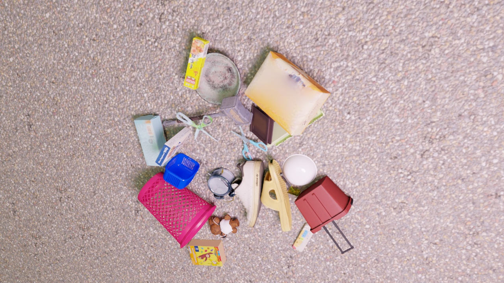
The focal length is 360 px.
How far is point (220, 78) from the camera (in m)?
1.07
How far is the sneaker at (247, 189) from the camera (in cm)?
118.7
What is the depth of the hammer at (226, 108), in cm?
113.8
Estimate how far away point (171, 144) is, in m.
1.15
